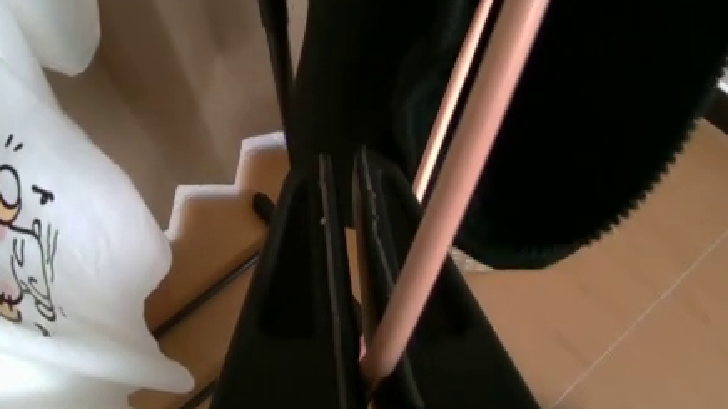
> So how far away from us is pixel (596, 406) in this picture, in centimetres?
111.5
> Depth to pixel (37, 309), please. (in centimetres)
47.0
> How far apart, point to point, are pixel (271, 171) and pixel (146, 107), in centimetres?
42.1
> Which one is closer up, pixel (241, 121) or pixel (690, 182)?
pixel (241, 121)
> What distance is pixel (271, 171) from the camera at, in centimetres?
127.2
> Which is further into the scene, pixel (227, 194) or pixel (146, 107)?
pixel (227, 194)
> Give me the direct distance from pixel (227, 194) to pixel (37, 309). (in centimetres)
78.8
